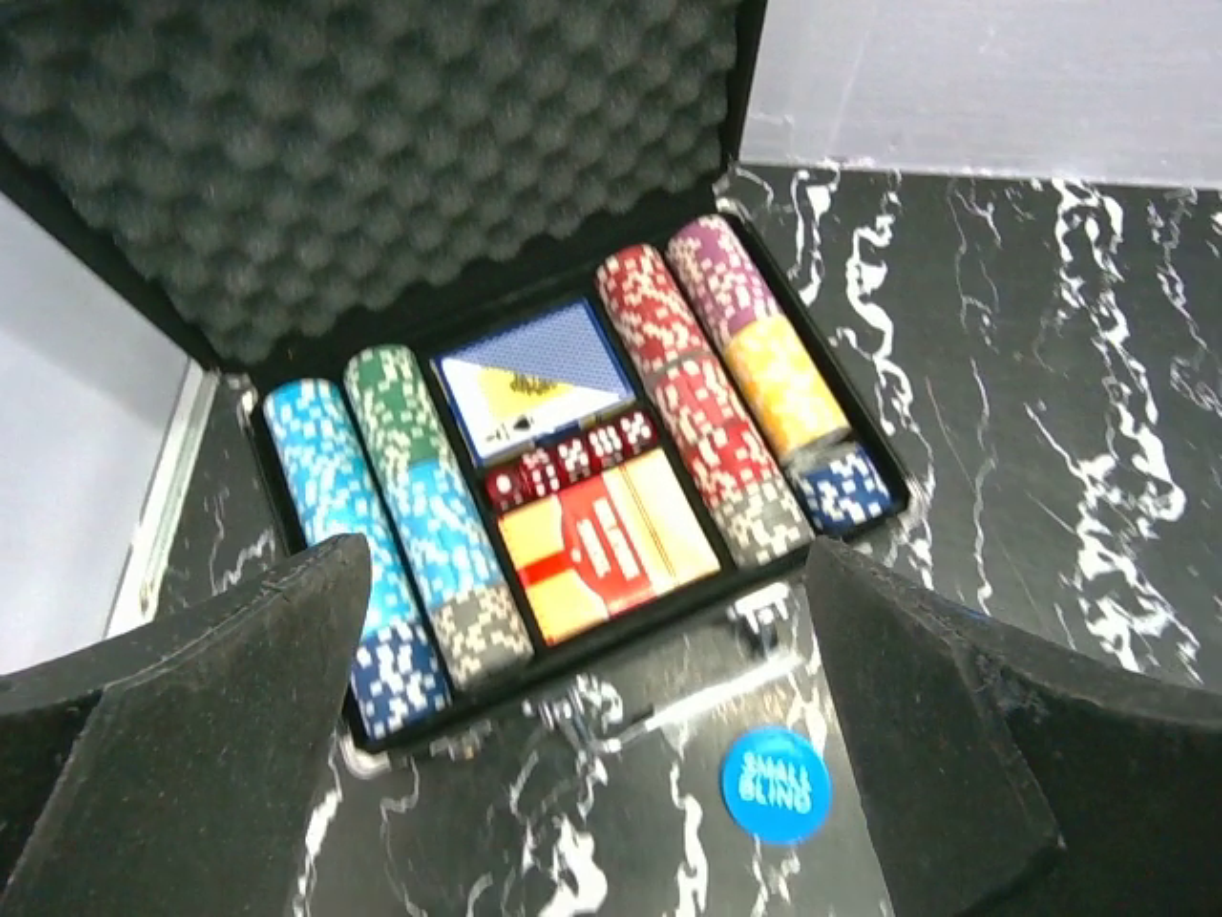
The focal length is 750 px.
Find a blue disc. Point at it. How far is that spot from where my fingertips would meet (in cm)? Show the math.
Where the fingertips would meet: at (587, 556), depth ≈ 14.9 cm
Blue disc: at (774, 774), depth ≈ 35.1 cm
Forward = object depth − fingertip depth = 35.1 − 14.9 = 20.2 cm
Right of the fingertips ≈ 8.5 cm
Down from the fingertips ≈ 12.8 cm
Straight-line distance = √(forward² + right² + down²) = √(20.2² + 8.5² + 12.8²) = 25.4 cm
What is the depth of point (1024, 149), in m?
0.45
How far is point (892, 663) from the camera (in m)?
0.11
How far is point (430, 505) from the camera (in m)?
0.36
